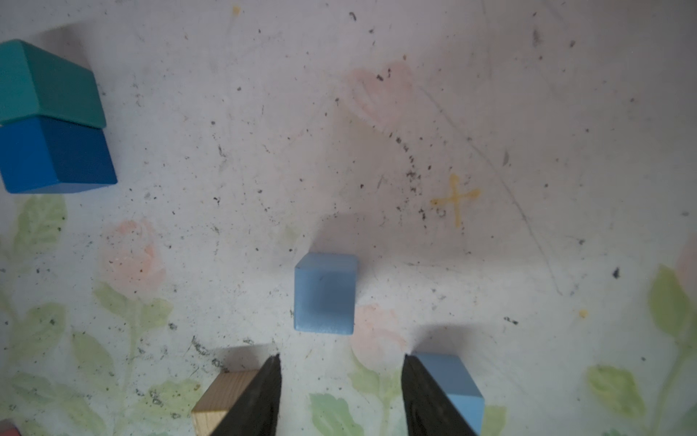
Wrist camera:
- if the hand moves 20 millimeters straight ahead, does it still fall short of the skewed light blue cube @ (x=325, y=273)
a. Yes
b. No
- a
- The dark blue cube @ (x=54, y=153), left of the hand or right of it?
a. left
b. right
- a
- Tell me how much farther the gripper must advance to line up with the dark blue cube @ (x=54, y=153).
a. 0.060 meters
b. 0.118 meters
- a
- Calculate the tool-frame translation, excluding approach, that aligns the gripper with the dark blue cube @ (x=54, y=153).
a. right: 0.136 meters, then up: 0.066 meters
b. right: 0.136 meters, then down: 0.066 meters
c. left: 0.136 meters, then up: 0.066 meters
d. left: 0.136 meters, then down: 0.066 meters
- c
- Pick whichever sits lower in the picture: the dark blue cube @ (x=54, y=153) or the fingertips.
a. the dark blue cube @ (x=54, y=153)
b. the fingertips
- b
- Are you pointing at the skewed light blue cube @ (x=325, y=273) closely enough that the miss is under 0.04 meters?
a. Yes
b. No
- a
